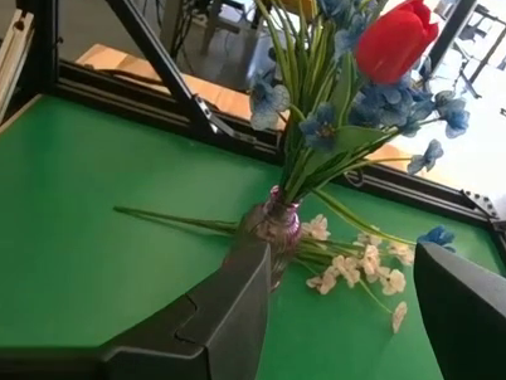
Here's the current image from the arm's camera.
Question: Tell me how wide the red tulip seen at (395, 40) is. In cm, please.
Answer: 2.9 cm

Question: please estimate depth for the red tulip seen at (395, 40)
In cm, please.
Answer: 20.9 cm

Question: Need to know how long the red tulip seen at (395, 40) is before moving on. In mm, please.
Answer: 45 mm

